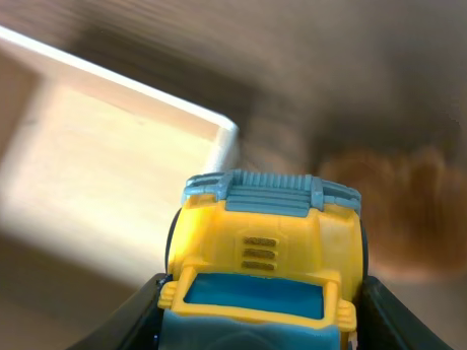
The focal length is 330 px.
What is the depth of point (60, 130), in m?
0.281
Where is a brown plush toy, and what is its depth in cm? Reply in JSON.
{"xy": [428, 203], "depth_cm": 28.8}
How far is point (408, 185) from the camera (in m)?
0.289
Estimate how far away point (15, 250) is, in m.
0.271
